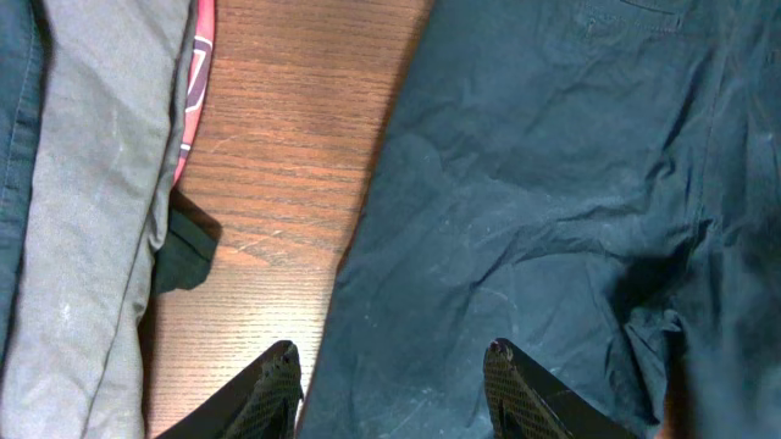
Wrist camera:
Quick one: lateral offset from the jaws to the grey garment at pixel (101, 177)? Tell me briefly.
Answer: 0.168 m to the left, approximately.
What forward distance along the approach axis separates the fingertips from the grey garment at pixel (101, 177)? Tell me briefly.
Answer: Close to 0.142 m.
